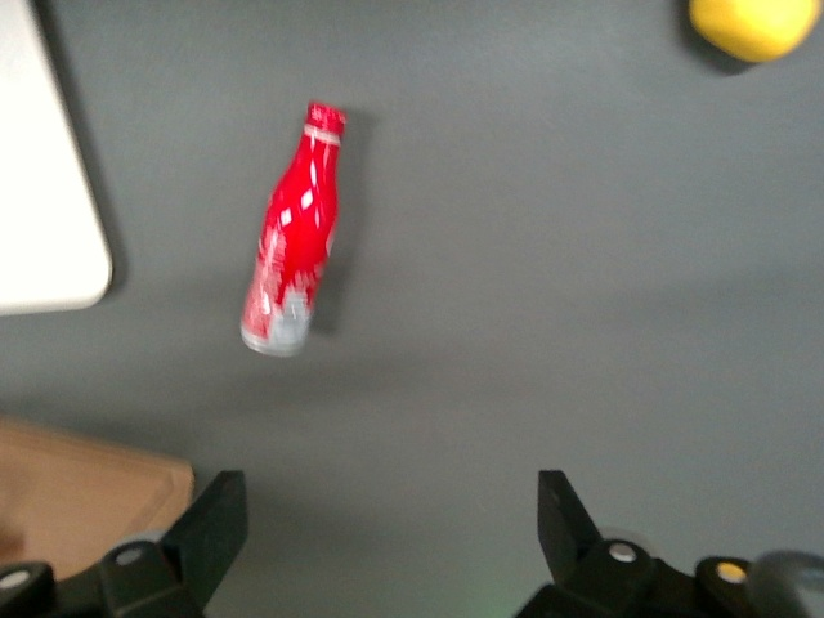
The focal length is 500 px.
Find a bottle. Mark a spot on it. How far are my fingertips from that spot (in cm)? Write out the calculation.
Where the fingertips would meet: pixel (386, 480), depth ≈ 15.5 cm
Bottle: pixel (301, 213), depth ≈ 35.0 cm
Forward = object depth - fingertip depth = 35.0 - 15.5 = 19.5 cm
Right of the fingertips ≈ -7.2 cm
Down from the fingertips ≈ -12.2 cm
Distance = √(forward² + right² + down²) = √(19.5² + (-7.2)² + (-12.2)²) = 24.1 cm
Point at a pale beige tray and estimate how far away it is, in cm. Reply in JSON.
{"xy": [75, 495], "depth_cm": 40.6}
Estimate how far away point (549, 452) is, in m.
0.47
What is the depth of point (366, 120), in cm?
36.8
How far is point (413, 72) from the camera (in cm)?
35.7
